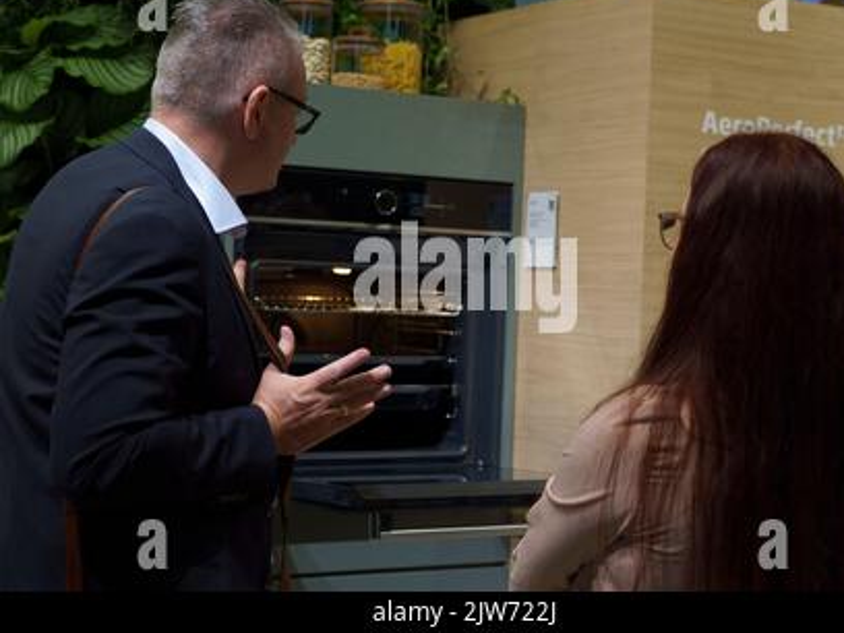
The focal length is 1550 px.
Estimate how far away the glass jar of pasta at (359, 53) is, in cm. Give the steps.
Opposite edges: (358, 25), (358, 88)
Physical size: about 12.6 cm
Size in the image = 88 - 25 = 63 px
Distance from the camera = focal length * physical size / size in the image = 1550 * 12.6 / 63 = 310.0 cm
